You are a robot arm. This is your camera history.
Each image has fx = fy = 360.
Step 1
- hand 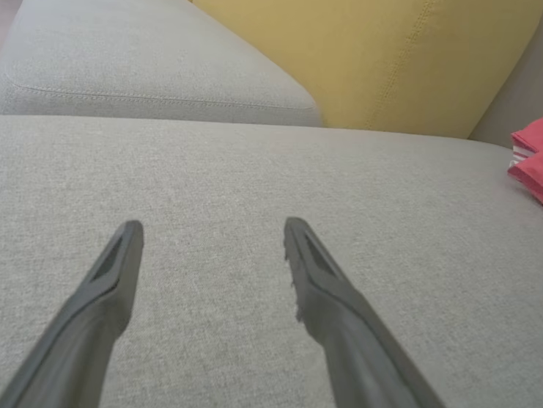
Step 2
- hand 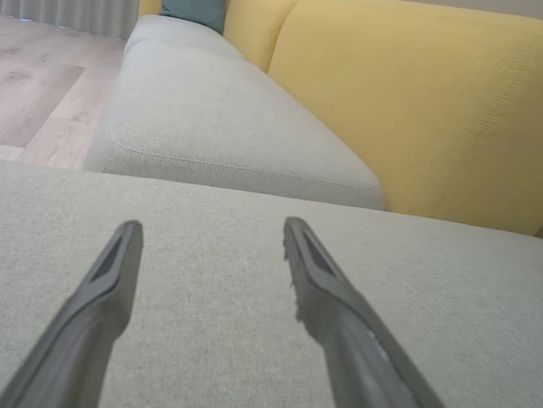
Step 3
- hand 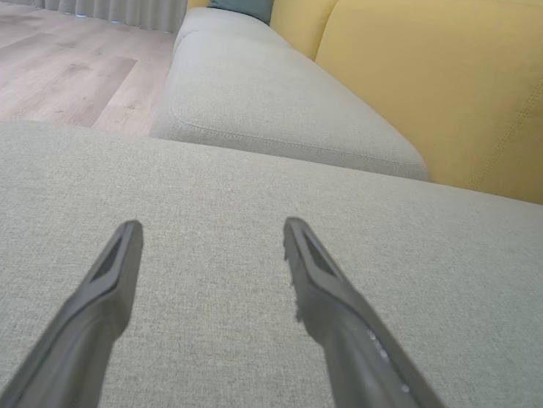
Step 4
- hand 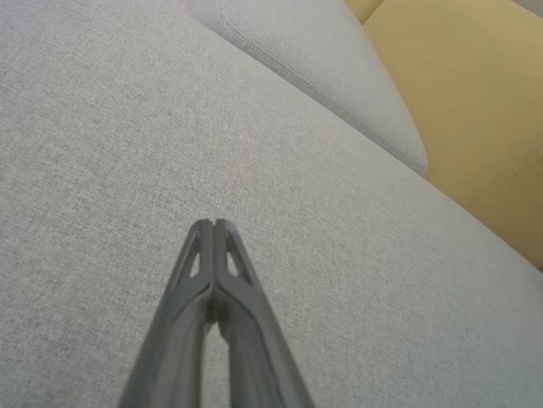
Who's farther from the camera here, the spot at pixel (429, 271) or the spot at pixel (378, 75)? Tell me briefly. The spot at pixel (378, 75) is more distant.
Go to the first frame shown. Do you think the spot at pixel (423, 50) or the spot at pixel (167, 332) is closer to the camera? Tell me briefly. That would be the spot at pixel (167, 332).
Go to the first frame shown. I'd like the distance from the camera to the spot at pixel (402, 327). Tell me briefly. I'd say 21.2 centimetres.
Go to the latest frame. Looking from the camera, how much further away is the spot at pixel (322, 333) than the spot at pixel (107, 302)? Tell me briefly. It's 6.9 centimetres deeper.
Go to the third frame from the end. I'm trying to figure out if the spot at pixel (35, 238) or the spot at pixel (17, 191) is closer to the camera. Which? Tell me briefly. The spot at pixel (35, 238) is the nearer one.
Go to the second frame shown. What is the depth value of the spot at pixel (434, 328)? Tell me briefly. The spot at pixel (434, 328) sits about 31.1 centimetres away.
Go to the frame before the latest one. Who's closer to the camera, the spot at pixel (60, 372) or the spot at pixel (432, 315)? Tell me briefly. The spot at pixel (60, 372).
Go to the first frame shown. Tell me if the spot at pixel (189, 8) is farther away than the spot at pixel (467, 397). yes
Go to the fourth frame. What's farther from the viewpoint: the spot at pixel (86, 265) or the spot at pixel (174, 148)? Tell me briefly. It's the spot at pixel (174, 148).
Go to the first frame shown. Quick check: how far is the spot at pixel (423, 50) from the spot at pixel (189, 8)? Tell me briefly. Approximately 70.6 centimetres.
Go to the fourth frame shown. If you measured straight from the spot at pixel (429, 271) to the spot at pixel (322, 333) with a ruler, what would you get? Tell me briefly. My estimate is 16.2 centimetres.
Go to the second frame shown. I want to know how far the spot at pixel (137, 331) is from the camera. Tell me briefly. I'd say 21.6 centimetres.
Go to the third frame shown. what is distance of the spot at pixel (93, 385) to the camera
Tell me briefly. Close to 6.3 centimetres.
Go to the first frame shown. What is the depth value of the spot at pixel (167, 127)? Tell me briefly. Roughly 35.6 centimetres from the viewpoint.
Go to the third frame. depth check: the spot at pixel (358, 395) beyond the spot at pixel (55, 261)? no
